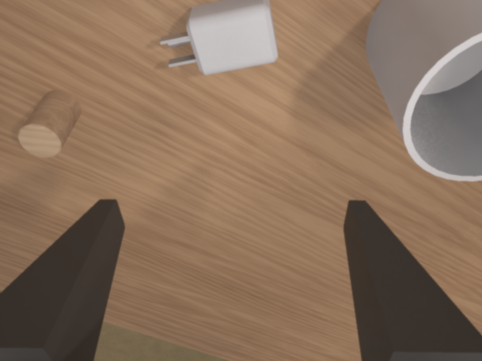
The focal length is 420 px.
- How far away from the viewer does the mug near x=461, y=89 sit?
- approx. 24.5 centimetres
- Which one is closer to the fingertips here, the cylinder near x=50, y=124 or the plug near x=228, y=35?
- the plug
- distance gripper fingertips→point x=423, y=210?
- approx. 21.9 centimetres
